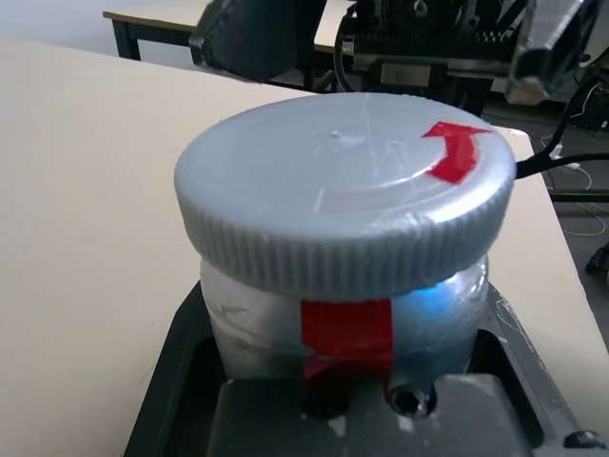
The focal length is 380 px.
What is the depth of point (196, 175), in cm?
6.4
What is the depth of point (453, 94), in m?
0.160
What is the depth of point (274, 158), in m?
0.068
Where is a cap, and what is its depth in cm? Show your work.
Pixel: (345, 197)
Endpoints: (178, 197), (508, 197)
Apparent size = 508 - 178 = 330 px
Actual size ~ 5.5 cm
Distance = focal length * actual size / apparent size = 380 * 5.5 / 330 = 6.3 cm
